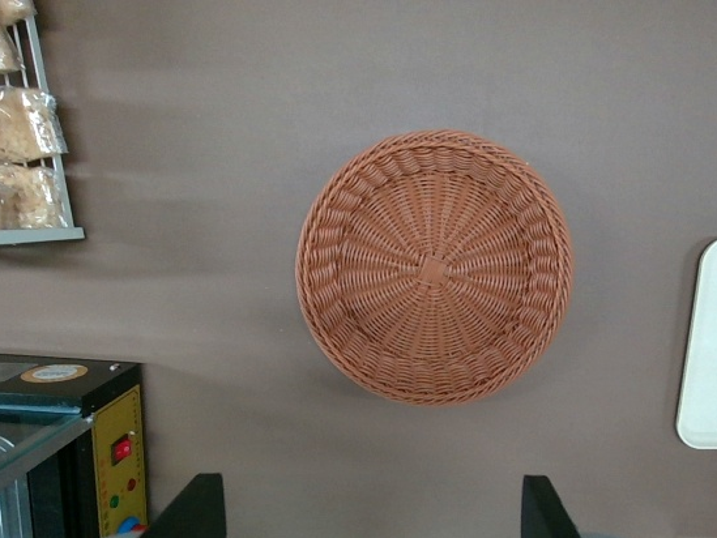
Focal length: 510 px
### alignment move for the basket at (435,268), in mm? Use a full sentence.
In the wrist camera view, aligning the jaws with the basket takes a move of 38 mm to the right and 41 mm up.

### What distance along the pointing axis separates the jaws from the basket, in mm? Use a full sentence.
Depth-wise, along the approach, the basket lies in front of the fingers by 426 mm.

